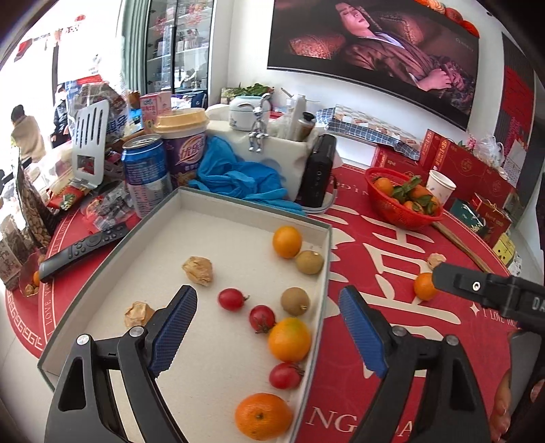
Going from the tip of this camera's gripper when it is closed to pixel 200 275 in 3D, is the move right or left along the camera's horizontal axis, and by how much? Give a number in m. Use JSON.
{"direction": "left", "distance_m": 0.061}

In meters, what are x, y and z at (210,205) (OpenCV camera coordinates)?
(-0.074, -0.035, 0.265)

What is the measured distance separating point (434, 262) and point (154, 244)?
380 mm

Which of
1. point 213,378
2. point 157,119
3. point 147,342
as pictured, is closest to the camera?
point 147,342

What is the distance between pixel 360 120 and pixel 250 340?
5.223 feet

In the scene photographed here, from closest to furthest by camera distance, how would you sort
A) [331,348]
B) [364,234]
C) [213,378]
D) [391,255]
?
[213,378] → [331,348] → [391,255] → [364,234]

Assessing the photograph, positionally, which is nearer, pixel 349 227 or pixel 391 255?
pixel 391 255

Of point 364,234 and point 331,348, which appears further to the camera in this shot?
point 364,234

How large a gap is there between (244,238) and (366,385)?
0.684 feet

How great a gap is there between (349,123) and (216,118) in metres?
1.295

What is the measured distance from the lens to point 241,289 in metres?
0.198

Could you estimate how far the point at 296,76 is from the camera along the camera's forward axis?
1434mm

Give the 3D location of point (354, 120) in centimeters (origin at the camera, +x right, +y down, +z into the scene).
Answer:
(62.6, -80.9, 125.4)

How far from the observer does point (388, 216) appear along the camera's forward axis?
0.987 feet

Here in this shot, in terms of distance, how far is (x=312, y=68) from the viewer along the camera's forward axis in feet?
4.231

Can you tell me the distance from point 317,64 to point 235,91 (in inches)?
30.57

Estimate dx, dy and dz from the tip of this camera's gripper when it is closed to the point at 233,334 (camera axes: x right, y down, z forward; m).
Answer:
(-0.029, 0.052, 0.032)

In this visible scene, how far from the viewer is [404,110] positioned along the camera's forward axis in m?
1.269

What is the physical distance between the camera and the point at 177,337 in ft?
0.265

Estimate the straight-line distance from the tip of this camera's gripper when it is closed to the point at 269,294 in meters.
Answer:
0.071

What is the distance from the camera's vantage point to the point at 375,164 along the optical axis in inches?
52.55

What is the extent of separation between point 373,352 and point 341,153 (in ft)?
5.408

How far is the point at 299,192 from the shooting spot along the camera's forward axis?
313mm

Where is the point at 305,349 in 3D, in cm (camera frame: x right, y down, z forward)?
(2.8, 8.6, 13.6)

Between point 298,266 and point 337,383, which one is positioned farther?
point 298,266

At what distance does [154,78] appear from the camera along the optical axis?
1.612 m

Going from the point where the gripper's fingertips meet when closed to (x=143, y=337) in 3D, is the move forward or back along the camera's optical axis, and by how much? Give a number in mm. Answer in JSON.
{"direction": "back", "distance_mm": 66}
